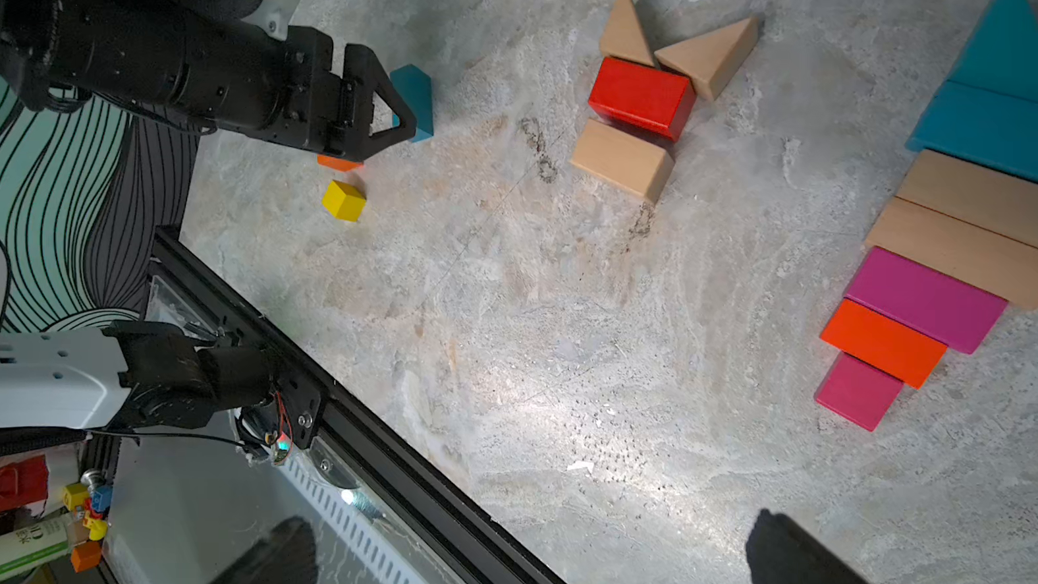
Q1. Quick question, how long is the tan block at pixel [623, 160] (cm)?
A1. The real-world length of the tan block at pixel [623, 160] comes to approximately 6.3 centimetres.

Q2. What is the maximum extent of the red block at pixel [641, 95] (cm)?
A2. The physical length of the red block at pixel [641, 95] comes to roughly 6.4 centimetres.

Q3. Checking: how far is the teal triangle at pixel [1006, 47] from the tan block at pixel [623, 160] (cm)?
A3. The vector from the teal triangle to the tan block at pixel [623, 160] has a length of 18.2 centimetres.

